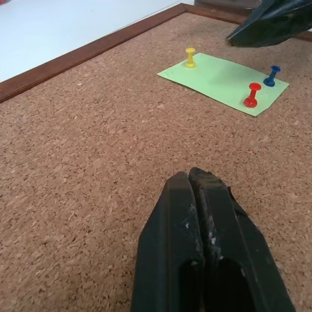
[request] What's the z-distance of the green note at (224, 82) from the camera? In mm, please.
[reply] 171 mm
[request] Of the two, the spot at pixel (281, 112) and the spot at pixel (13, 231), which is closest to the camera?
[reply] the spot at pixel (13, 231)
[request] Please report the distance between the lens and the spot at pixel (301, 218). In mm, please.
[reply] 98 mm
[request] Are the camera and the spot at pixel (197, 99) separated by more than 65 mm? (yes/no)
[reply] yes
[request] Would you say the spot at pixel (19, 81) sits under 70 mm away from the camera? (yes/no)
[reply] no
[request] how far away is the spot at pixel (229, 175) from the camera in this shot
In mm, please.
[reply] 114 mm
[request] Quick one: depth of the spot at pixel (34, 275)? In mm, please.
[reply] 86 mm
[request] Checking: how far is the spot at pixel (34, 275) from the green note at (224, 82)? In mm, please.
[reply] 151 mm
